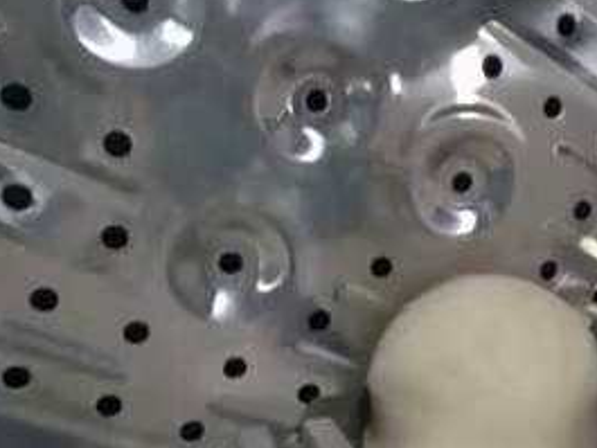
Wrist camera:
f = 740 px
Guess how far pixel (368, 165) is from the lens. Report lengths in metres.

Maybe 0.217 m.

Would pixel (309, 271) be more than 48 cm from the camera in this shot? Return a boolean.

false

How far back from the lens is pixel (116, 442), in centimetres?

About 22.9 cm.

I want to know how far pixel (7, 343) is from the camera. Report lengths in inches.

Estimated at 8.5 in.

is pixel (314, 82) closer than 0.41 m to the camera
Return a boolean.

true

